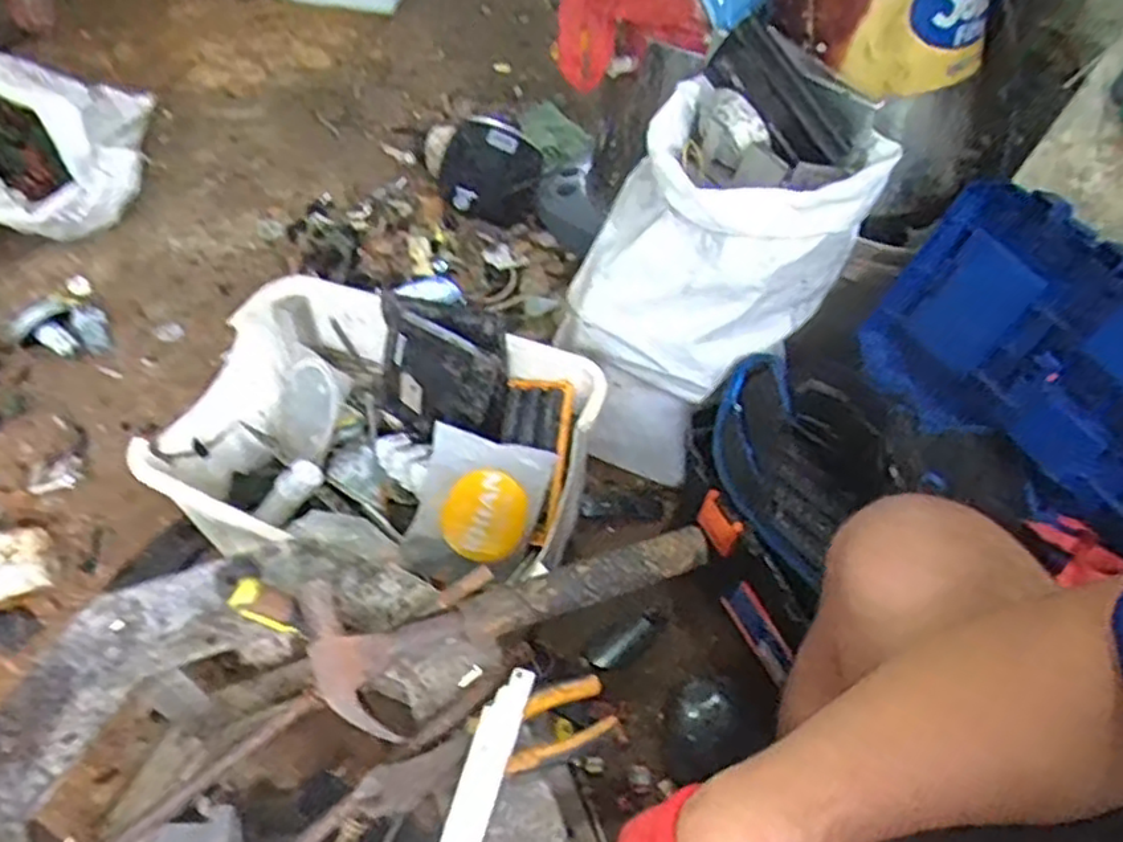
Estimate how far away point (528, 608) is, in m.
0.55
